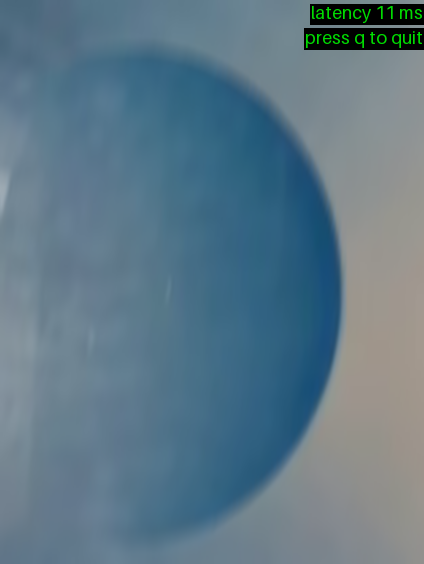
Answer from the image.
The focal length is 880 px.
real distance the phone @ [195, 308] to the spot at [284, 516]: 19 millimetres
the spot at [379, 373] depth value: 70 millimetres
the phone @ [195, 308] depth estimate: 77 millimetres
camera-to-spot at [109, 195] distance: 81 millimetres
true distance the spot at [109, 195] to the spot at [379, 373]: 30 millimetres
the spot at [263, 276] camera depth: 75 millimetres
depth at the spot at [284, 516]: 73 millimetres
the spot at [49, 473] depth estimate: 83 millimetres
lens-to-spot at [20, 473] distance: 84 millimetres
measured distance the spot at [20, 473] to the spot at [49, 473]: 3 millimetres
